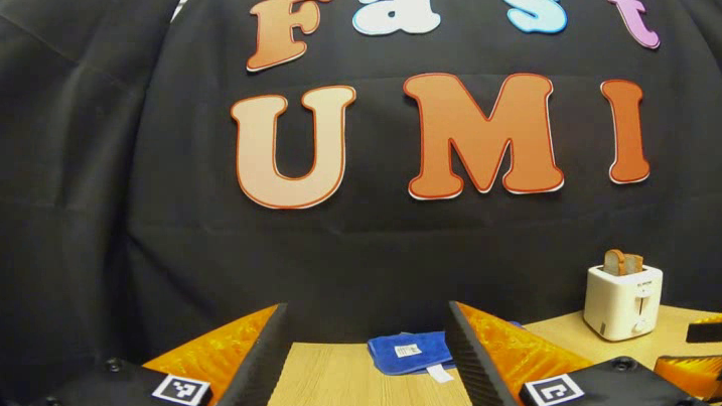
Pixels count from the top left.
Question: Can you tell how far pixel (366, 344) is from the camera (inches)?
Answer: 29.1 in.

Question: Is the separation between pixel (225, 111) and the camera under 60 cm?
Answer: No.

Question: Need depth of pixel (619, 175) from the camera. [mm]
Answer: 601 mm.

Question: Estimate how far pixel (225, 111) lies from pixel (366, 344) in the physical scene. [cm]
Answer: 77.9 cm.

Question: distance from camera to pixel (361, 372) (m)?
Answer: 0.609 m.

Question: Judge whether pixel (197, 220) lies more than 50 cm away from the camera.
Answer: Yes.

